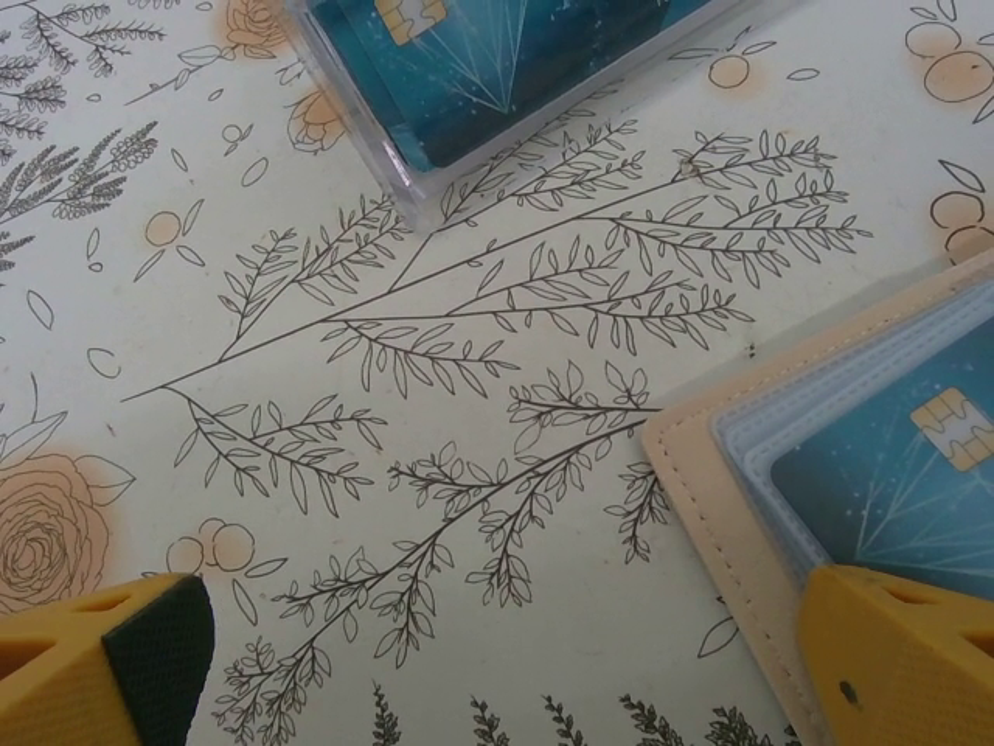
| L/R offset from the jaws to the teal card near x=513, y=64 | 0.002 meters to the right |
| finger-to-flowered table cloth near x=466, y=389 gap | 0.042 meters |
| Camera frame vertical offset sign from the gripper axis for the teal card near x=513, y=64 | Up |
